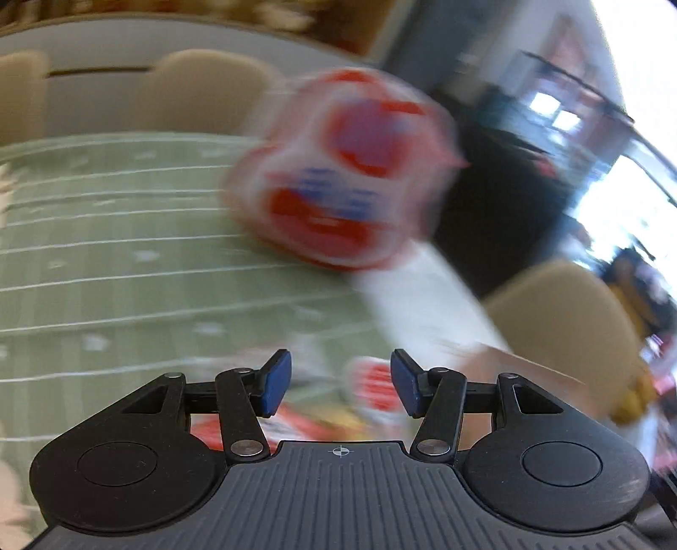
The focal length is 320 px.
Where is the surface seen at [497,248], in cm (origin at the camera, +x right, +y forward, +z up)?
(102.8, 186.5, 21.2)

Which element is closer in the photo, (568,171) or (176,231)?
(176,231)

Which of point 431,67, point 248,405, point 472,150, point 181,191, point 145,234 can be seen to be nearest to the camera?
point 248,405

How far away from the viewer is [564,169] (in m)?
1.538

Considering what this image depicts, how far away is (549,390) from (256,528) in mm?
381

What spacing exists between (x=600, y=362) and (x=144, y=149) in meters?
0.902

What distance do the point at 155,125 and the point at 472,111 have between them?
78.86 inches

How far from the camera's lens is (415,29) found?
2.188 meters

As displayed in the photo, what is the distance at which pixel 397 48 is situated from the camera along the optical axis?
2.357m

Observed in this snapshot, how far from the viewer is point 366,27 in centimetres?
103.3

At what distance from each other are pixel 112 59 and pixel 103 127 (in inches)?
9.84

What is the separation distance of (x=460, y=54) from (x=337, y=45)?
1352 millimetres

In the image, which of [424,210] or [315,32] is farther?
[315,32]

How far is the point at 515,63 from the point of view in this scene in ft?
5.381

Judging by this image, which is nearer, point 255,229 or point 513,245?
point 255,229

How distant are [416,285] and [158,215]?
12.89 inches

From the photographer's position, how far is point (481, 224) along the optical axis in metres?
1.947

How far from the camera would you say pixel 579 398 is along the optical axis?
29.7 cm

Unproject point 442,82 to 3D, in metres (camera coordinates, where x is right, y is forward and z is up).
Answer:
(0.814, 2.037, 1.554)

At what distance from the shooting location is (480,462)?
0.179ft

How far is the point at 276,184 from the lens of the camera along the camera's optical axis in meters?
0.277

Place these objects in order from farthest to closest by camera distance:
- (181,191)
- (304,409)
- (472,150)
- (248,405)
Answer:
(472,150) > (181,191) > (304,409) > (248,405)

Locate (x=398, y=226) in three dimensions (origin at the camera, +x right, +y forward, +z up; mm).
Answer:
(61, 317, 55)
